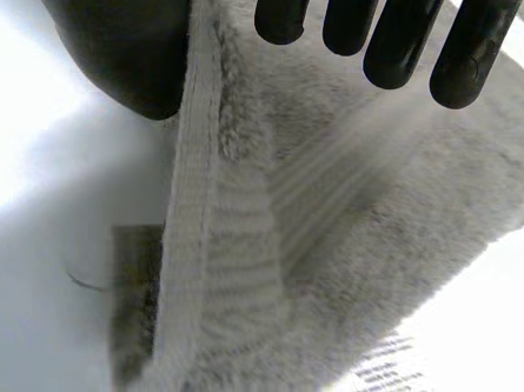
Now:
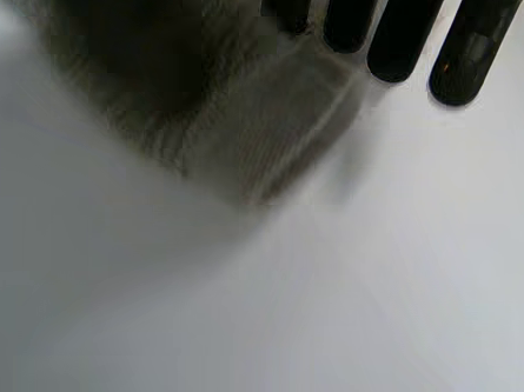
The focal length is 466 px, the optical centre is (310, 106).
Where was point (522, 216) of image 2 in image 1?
out of view
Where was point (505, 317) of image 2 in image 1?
out of view
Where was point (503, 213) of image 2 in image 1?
out of view
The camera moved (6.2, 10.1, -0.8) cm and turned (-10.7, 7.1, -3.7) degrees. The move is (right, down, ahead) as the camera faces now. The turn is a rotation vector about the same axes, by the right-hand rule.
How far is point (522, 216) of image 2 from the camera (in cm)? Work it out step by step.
Match in image 1: out of view, so can't triangulate
Depth by eye ≈ 26.0 cm
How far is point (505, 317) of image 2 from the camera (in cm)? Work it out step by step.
Match in image 1: out of view, so can't triangulate
Depth by eye ≈ 21.6 cm
